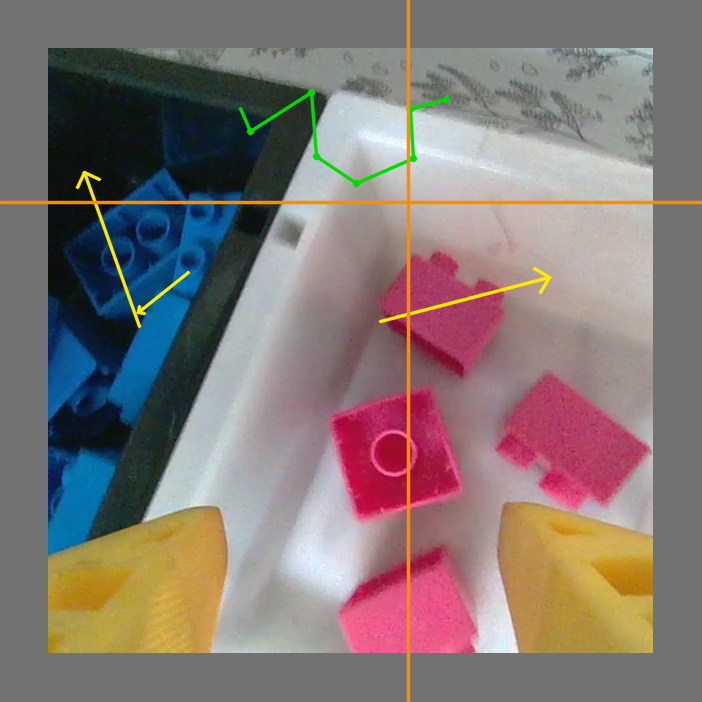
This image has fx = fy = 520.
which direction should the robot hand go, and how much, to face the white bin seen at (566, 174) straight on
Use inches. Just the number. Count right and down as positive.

(2, -2)

